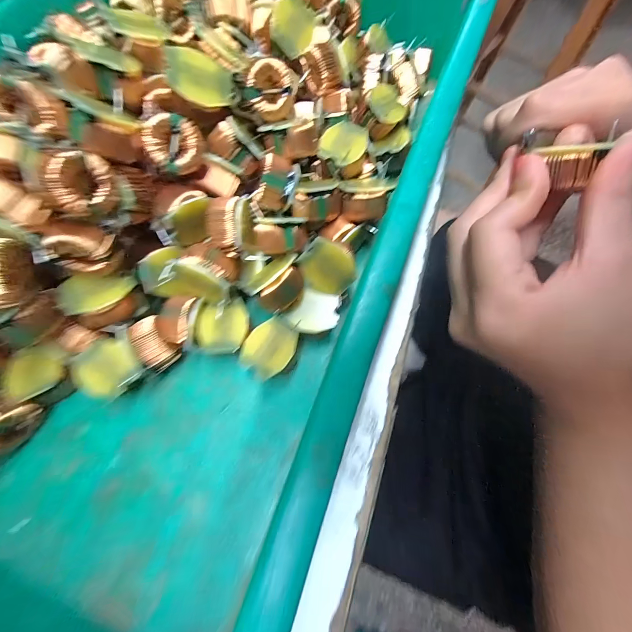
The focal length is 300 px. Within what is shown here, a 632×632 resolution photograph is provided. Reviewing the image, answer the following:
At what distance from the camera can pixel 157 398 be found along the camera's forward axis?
169 mm

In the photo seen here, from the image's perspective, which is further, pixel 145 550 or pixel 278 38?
pixel 278 38

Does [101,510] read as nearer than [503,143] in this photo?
Yes

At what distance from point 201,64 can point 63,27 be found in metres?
0.13

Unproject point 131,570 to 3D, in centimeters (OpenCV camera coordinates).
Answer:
(-8.7, 11.9, 14.1)

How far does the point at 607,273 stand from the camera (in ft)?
0.39

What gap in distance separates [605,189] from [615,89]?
8.0cm

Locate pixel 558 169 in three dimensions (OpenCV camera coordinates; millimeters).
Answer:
(103, -62, 128)

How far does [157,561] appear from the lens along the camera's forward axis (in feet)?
0.47

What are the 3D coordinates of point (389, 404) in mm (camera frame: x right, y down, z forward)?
(42, 50, 170)

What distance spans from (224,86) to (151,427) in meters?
0.18

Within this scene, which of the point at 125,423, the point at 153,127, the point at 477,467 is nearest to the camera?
the point at 153,127

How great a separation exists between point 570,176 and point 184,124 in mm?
175

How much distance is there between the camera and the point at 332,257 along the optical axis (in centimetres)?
15.9

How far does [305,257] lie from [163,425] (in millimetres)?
120

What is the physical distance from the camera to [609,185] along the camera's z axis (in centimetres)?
12.1

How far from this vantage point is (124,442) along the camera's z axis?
162 mm

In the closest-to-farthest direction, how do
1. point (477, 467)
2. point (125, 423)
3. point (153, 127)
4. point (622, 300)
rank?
point (622, 300) < point (153, 127) < point (125, 423) < point (477, 467)

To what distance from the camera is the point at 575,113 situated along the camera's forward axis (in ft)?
0.50

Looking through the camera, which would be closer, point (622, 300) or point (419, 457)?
point (622, 300)

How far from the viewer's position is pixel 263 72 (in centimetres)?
15.0

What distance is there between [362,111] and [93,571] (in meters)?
0.29

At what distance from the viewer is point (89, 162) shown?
5.14 inches
